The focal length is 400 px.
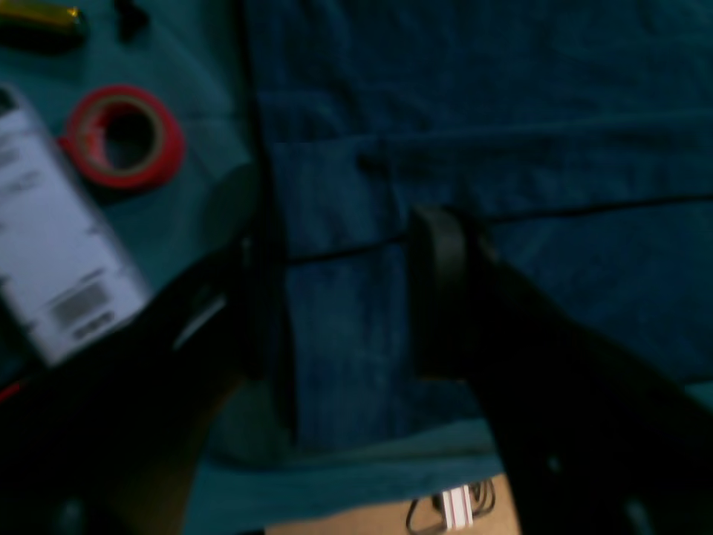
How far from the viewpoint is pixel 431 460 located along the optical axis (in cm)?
20.1

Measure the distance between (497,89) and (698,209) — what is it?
4.91 inches

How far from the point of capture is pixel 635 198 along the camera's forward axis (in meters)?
0.21

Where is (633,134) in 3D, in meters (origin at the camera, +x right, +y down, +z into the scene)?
(0.146, -0.070, 0.210)

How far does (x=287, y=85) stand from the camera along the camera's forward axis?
0.20 metres

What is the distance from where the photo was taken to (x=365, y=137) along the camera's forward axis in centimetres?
20.5

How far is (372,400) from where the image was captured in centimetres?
19.7

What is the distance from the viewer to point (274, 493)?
7.66 inches

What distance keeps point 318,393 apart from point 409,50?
17.9 cm

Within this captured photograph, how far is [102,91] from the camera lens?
187 millimetres

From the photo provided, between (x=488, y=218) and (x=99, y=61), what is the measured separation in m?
0.21

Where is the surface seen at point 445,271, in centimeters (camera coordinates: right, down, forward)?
(1.9, 0.1, 8.4)

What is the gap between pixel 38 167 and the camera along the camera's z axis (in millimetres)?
180

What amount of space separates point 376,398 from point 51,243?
6.43 inches

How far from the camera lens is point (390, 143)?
0.20 meters

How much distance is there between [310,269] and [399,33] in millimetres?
130

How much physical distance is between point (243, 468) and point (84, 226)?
0.441 ft

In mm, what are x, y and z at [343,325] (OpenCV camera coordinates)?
(-6, 29, 200)
